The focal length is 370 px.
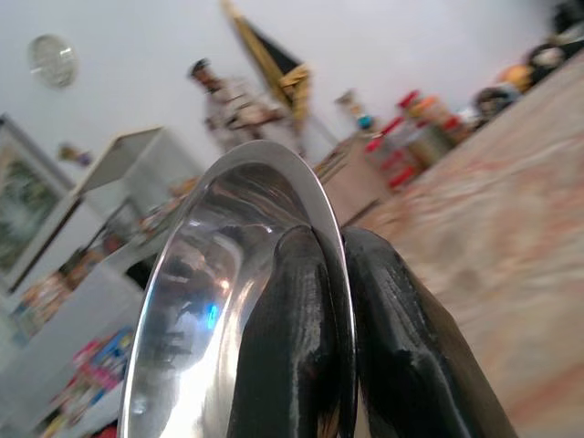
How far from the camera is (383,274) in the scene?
0.069 m

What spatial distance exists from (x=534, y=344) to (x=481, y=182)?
0.395 meters

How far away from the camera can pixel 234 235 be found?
7.36 inches

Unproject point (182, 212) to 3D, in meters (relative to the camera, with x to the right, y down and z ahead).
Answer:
(-0.062, -0.001, 0.203)

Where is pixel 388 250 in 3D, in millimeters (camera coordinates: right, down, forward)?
(20, 8, 77)

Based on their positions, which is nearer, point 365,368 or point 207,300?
point 365,368

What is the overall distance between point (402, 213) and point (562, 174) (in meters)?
0.380

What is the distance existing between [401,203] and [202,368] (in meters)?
0.775

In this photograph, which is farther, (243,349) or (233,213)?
(233,213)

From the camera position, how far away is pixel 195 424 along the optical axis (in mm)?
176

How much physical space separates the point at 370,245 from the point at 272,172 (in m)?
0.064

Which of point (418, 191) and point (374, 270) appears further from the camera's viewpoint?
point (418, 191)

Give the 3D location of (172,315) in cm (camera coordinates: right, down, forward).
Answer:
(-6.6, 5.6, 20.2)

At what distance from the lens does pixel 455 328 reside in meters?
0.066

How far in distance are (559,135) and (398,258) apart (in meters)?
0.626

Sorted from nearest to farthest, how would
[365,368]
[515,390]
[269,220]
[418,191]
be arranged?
[365,368] < [269,220] < [515,390] < [418,191]

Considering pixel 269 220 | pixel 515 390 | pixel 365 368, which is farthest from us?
pixel 515 390

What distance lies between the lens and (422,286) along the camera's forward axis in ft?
0.228

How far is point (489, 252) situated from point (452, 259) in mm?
62

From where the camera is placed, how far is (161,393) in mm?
186

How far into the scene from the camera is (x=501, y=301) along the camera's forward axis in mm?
367

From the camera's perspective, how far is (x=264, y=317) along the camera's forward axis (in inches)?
2.57

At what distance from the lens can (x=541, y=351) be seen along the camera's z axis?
288 mm
